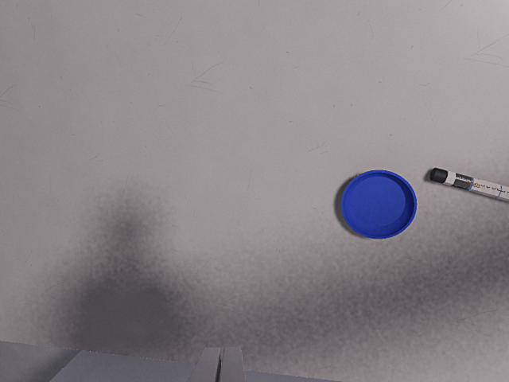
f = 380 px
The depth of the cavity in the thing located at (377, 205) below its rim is 0.9 centimeters.
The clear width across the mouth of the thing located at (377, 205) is 5.4 centimeters.
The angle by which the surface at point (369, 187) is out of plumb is 90°.
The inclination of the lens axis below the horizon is 68°.
